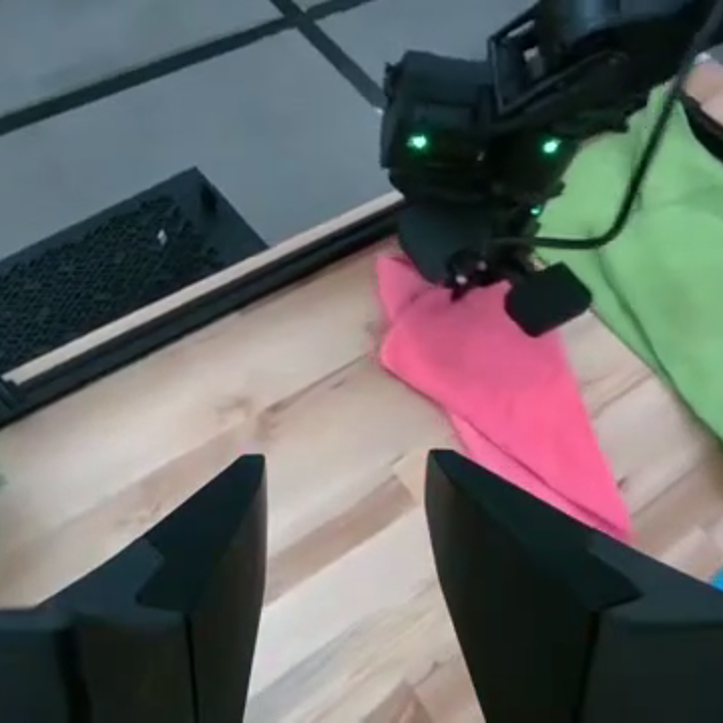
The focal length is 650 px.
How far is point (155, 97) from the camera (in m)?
1.94
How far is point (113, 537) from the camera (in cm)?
48.1
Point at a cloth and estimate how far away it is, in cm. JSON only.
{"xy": [659, 278], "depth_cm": 61.1}
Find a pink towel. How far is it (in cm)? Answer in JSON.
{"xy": [493, 374], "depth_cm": 55.3}
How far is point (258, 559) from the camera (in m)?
0.09
